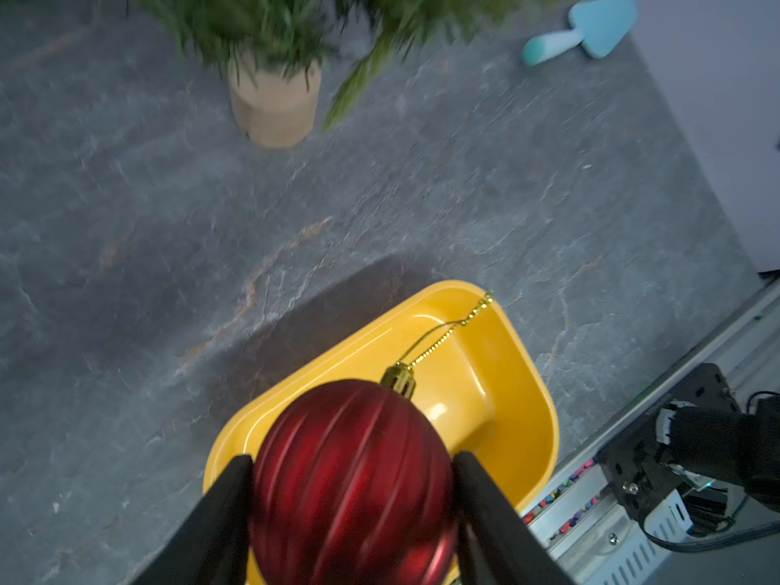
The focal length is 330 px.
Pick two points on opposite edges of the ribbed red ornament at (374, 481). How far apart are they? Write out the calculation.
Real span ≈ 4.6 cm
Opposite edges: (253, 481), (453, 481)
Apparent span = 453 - 253 = 200 px
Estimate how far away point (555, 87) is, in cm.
40.9
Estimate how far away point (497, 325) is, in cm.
26.7
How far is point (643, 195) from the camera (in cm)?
41.5
